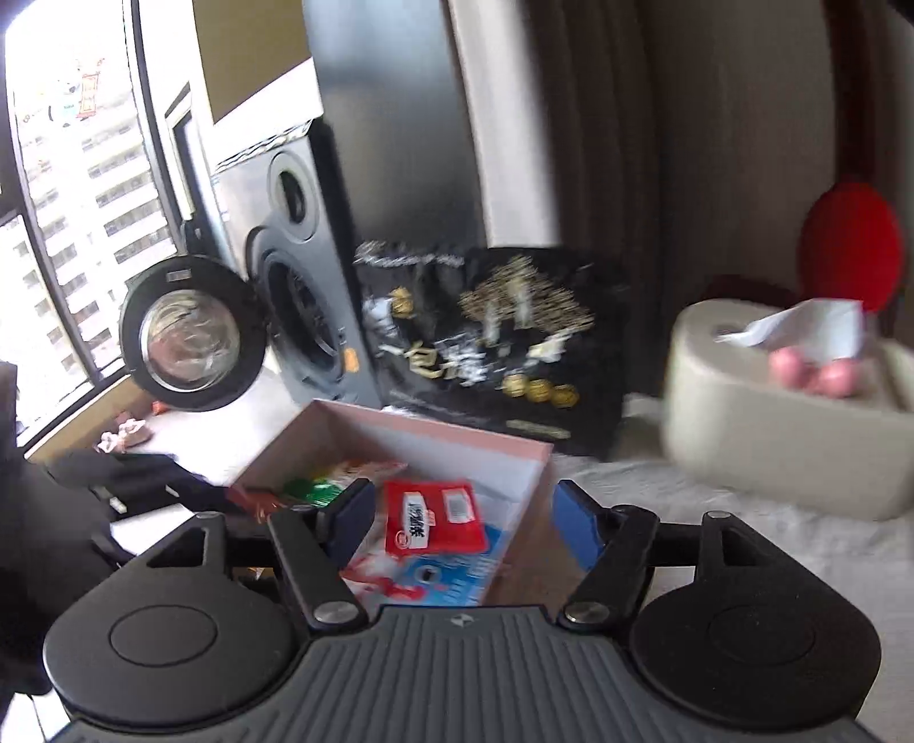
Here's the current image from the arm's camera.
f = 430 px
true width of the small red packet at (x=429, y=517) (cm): 6.1
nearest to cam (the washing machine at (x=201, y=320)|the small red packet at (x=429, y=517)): small red packet
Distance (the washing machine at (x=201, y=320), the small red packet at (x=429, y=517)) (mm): 1104
